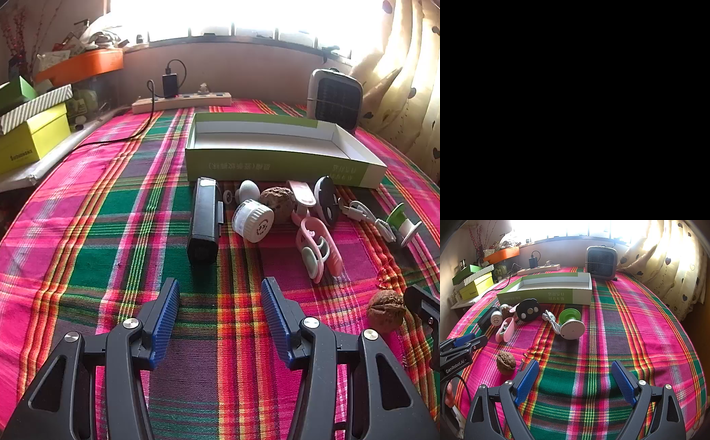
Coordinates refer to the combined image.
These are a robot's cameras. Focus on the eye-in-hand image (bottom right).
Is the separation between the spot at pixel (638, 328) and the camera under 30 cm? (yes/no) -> Yes
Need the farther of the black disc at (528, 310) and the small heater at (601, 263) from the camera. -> small heater
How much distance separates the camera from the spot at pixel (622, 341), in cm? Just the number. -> 14.6
